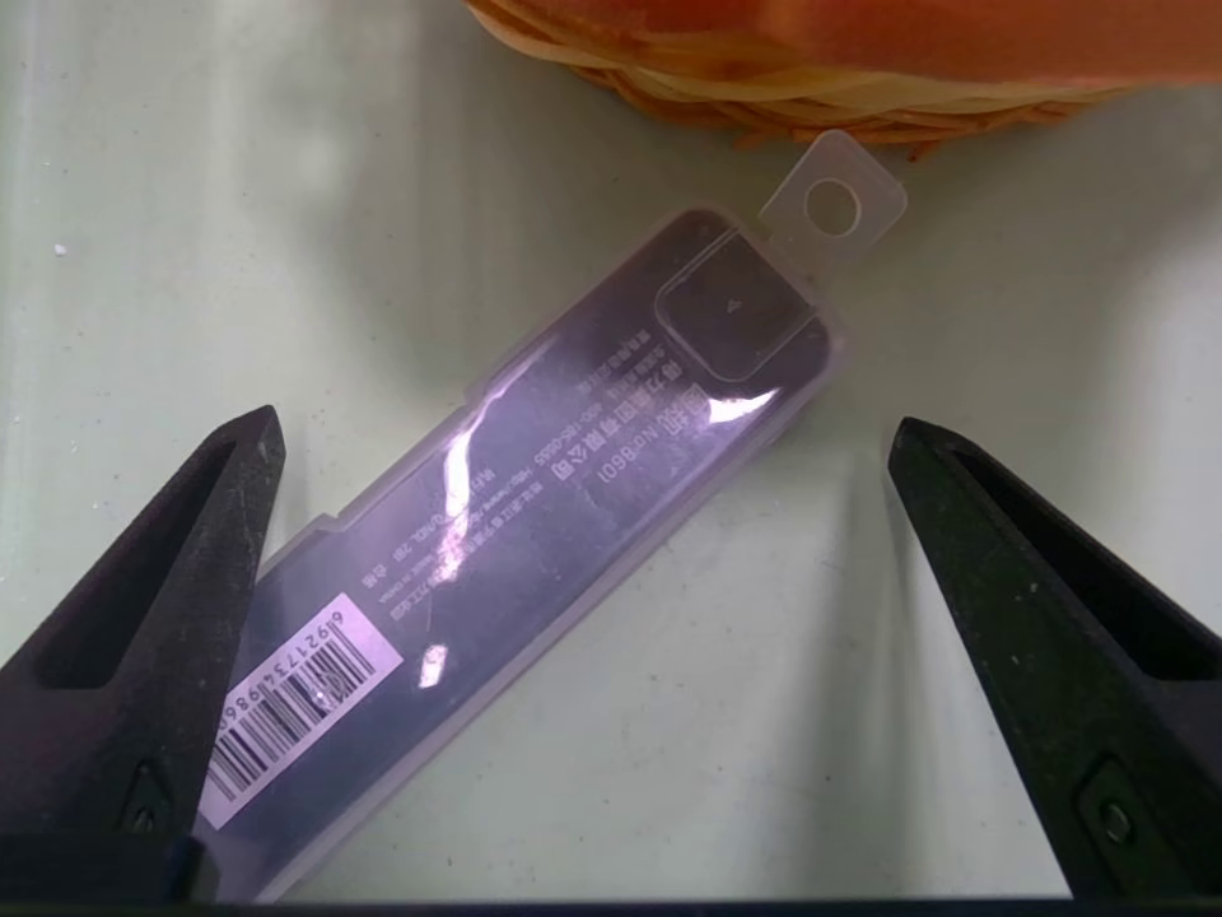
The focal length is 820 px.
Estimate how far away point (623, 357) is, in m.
0.124
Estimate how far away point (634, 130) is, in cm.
14.5
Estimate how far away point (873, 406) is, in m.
0.136
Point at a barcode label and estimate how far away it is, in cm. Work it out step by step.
Pixel: (309, 683)
Opposite edges: (248, 676), (311, 744)
Size in the image = √((311 − 248)² + (744 − 676)²) = 93 px
True size ≈ 1.3 cm
Depth = focal length × true size / size in the image = 820 × 1.3 / 93 = 11.5 cm
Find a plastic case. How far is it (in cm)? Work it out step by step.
Pixel: (423, 590)
Opposite edges: (447, 422), (605, 592)
Size in the image = √((605 − 447)² + (592 − 422)²) = 232 px
True size ≈ 3.4 cm
Depth = focal length × true size / size in the image = 820 × 3.4 / 232 = 12.0 cm
